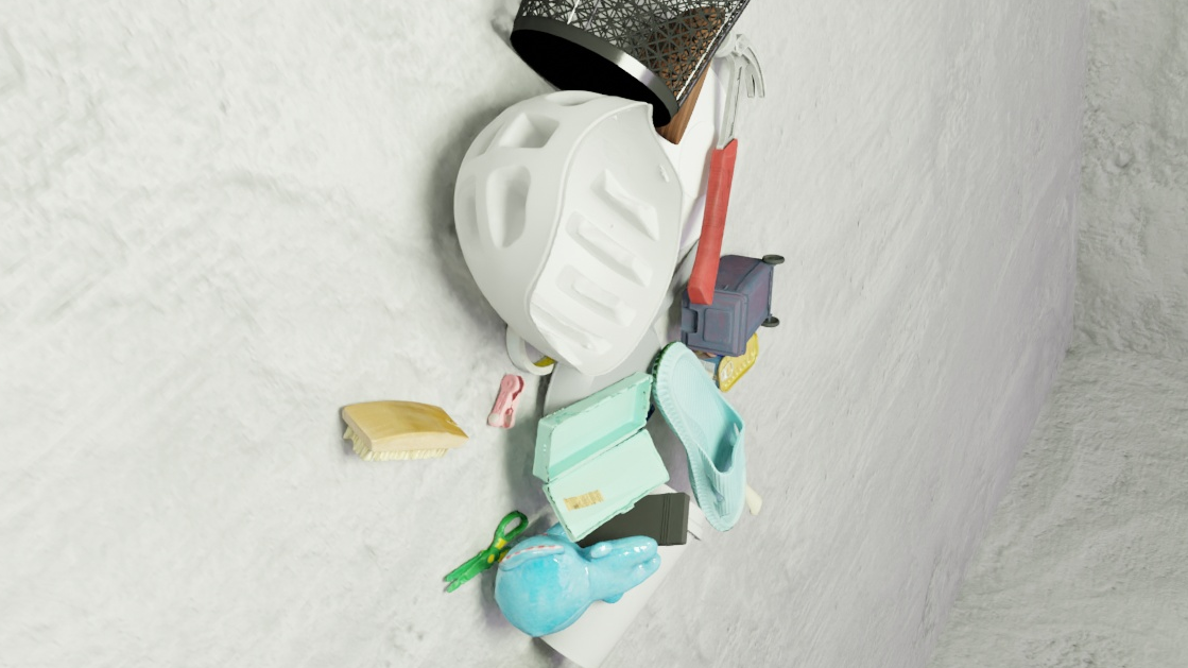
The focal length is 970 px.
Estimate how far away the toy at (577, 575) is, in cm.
104.2
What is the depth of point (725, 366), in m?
1.273
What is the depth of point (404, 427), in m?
0.846
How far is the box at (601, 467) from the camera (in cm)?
104.3
